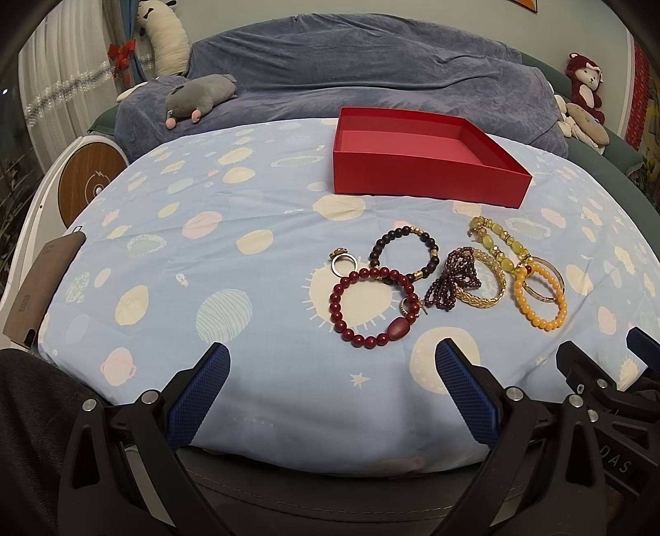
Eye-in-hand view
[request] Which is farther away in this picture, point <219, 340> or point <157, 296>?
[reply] point <157, 296>
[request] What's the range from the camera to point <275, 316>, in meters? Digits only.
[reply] 0.171
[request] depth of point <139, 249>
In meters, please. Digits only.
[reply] 0.229
